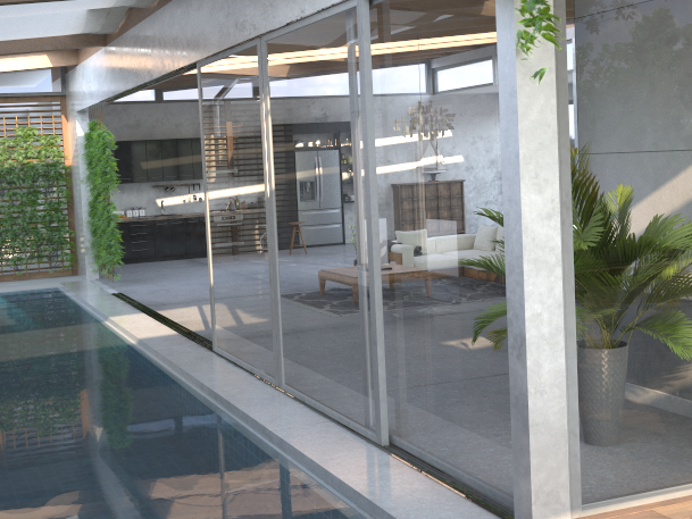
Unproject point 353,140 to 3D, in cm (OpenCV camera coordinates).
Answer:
(5, -74, 622)

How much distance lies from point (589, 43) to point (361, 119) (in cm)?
168

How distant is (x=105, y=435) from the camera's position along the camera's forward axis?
6.94 m

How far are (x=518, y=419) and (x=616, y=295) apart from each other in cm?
77

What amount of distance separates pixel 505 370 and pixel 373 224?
143 centimetres

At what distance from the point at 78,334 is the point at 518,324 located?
757 cm

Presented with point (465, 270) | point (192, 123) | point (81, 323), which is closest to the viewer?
point (465, 270)

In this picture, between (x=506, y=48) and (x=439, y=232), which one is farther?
(x=439, y=232)

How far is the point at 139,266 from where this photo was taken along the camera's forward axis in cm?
1807

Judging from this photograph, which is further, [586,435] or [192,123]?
[192,123]

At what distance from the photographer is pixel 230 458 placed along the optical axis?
6.31 meters

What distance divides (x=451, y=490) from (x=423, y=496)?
18 centimetres

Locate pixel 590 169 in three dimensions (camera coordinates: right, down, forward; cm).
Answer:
(114, -42, 481)

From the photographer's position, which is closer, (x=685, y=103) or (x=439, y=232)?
(x=685, y=103)

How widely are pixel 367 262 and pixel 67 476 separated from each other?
223 centimetres

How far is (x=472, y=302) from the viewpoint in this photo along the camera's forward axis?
17.3 feet

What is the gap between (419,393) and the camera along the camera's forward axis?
19.3 ft

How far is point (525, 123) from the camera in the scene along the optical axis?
4581 millimetres

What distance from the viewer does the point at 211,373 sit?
338 inches

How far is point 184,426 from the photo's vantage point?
7.11 m

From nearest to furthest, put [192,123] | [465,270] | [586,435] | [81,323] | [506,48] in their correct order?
[506,48] < [586,435] < [465,270] < [81,323] < [192,123]

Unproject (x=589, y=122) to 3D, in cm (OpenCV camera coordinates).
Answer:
(113, -64, 479)

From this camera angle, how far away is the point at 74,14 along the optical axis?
38.1 feet
